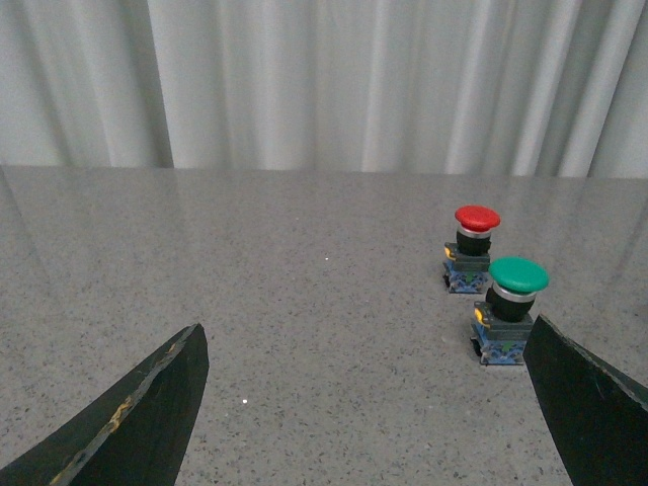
the green button at pixel <516, 273> distance from lens: 266 millimetres
the green button at pixel <516, 273> left-right offset: 117 millimetres right
